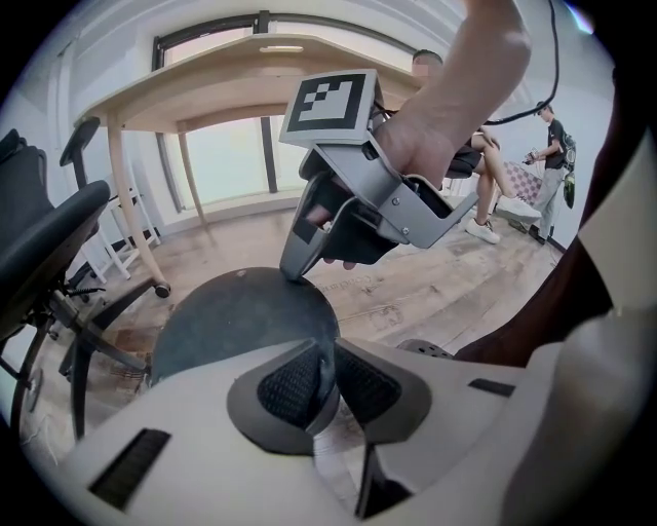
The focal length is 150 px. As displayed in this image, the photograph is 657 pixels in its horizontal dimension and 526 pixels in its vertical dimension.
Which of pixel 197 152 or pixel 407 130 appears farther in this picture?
pixel 197 152

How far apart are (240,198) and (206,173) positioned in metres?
0.419

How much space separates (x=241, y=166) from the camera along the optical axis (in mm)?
1158

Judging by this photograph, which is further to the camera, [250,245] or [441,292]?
[250,245]

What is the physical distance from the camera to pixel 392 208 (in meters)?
0.101

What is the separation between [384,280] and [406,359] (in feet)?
1.678

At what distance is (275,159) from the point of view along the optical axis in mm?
1203

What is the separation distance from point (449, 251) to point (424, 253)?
0.181 metres

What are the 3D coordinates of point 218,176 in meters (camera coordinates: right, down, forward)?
(-0.966, -0.791, 1.130)

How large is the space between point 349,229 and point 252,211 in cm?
120.1

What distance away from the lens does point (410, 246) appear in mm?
740

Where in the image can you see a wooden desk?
(205, 87)

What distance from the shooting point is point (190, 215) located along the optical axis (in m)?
1.015

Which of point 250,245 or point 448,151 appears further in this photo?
point 250,245

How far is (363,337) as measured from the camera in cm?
38.4

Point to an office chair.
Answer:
[52,247]

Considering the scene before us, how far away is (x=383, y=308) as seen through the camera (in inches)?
17.87

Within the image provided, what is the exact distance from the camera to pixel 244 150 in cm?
108.1

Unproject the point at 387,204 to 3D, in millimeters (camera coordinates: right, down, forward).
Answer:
(45, -42, 102)
